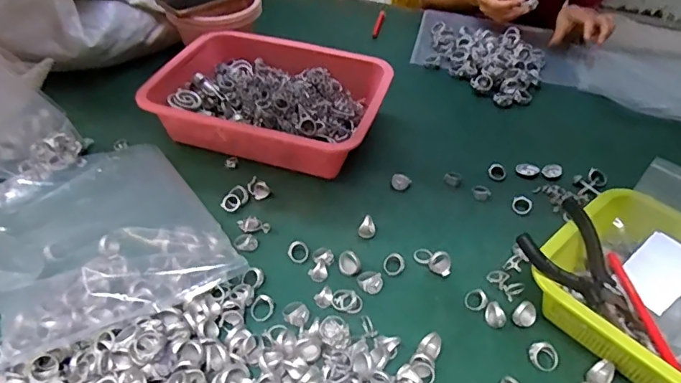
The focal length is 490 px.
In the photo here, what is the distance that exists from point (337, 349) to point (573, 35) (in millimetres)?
752

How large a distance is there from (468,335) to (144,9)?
695 millimetres

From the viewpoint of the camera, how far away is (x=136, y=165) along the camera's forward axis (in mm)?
632

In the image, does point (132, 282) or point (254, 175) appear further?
point (254, 175)

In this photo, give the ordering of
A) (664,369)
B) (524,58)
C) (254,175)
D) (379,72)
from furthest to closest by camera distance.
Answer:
(524,58) → (379,72) → (254,175) → (664,369)

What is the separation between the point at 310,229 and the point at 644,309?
0.350 metres

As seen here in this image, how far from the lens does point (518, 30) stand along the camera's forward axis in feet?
2.939

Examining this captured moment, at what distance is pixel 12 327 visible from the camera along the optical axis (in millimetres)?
468

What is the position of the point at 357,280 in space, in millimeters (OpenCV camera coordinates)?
(18, 95, 526)

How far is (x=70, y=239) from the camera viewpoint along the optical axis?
55.0cm

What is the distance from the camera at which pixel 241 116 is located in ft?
2.128

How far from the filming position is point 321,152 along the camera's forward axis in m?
0.586

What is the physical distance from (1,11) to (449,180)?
68.8 cm

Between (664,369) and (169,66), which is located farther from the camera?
(169,66)

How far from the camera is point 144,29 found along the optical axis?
31.16 inches

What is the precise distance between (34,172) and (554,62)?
83.0 cm

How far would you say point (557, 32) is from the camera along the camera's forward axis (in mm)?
900

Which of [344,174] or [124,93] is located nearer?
[344,174]

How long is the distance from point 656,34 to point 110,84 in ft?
5.949

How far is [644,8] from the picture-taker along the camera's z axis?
1.692 metres

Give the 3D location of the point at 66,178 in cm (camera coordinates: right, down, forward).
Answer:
(-34.1, -1.6, 61.3)

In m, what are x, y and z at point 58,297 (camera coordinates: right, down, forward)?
(-0.274, 0.103, 0.480)

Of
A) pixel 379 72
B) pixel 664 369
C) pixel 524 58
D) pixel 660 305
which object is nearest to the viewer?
pixel 664 369
